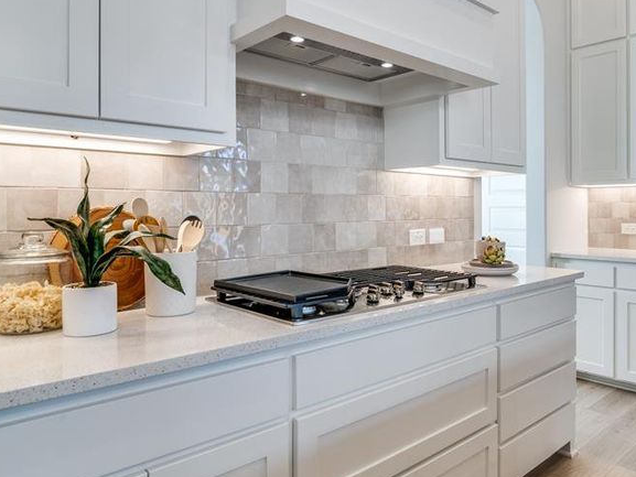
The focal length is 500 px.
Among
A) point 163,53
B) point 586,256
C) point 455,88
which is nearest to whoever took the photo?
point 163,53

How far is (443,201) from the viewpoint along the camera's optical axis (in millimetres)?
2734

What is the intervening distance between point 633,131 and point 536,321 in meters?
1.96

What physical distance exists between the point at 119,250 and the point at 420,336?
3.11ft

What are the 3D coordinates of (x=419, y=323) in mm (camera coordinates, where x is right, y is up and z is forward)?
(344, -282, 1665)

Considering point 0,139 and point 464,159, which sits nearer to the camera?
point 0,139

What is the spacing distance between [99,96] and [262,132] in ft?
2.46

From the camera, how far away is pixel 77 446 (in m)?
1.09

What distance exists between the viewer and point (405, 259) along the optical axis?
2.56 metres

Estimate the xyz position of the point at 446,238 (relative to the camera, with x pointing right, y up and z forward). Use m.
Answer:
(0.73, 0.00, 2.77)

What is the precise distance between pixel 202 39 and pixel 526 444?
2052mm

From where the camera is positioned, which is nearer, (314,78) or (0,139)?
(0,139)

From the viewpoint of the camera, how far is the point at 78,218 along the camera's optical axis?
5.19ft

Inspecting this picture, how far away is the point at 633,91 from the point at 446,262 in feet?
6.26

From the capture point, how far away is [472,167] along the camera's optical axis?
2.41m

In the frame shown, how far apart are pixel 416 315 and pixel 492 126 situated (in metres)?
1.28

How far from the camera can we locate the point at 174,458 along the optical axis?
1.20 m

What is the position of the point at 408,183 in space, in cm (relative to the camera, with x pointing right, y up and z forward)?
(47, 29, 255)

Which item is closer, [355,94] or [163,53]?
[163,53]

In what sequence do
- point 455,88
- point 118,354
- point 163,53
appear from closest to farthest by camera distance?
point 118,354 → point 163,53 → point 455,88

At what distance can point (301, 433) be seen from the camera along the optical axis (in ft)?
4.58

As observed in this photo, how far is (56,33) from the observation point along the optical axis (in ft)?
4.26

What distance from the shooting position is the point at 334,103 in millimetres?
2242
